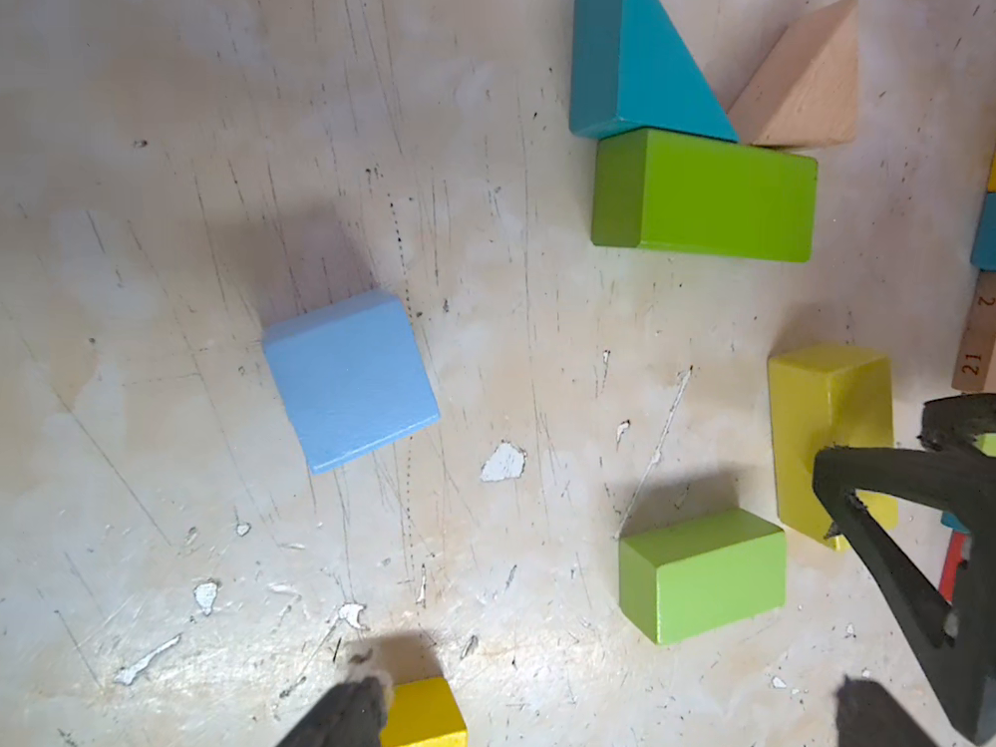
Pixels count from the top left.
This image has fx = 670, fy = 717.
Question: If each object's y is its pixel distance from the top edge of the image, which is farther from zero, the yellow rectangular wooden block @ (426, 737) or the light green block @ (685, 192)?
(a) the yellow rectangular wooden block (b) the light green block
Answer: a

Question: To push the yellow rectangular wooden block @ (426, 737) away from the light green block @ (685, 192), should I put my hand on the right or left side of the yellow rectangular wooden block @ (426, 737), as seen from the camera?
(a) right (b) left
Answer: a

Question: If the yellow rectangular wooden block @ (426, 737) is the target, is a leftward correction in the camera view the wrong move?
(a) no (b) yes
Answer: a

